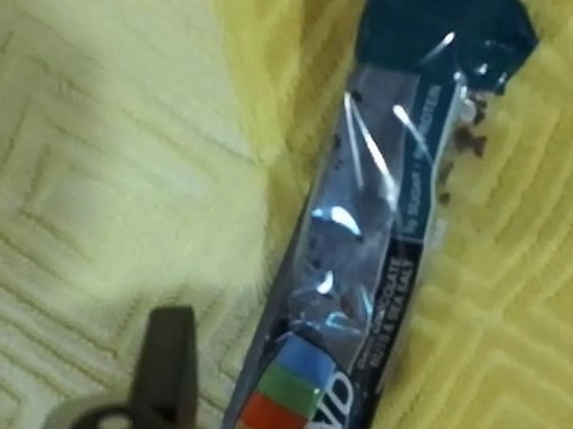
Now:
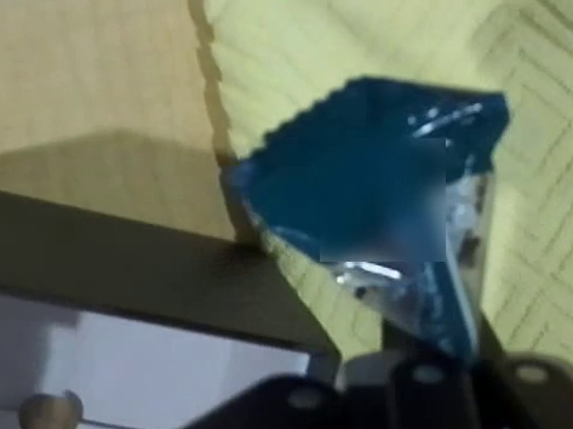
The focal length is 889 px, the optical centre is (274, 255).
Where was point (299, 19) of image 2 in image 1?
out of view
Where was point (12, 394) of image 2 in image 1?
out of view
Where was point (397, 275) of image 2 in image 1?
moved
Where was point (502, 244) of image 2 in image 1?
out of view
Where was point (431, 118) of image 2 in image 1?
moved
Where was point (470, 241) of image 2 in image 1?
moved
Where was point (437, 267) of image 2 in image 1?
moved
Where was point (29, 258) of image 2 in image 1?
out of view
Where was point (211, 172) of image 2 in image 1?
out of view
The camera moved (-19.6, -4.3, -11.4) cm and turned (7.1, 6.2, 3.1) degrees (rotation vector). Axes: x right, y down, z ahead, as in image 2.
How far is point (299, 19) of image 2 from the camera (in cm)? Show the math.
Match in image 1: out of view, so can't triangulate
Estimated depth: about 29.4 cm
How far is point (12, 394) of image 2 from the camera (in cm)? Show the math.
Match in image 1: out of view, so can't triangulate
Estimated depth: about 30.6 cm
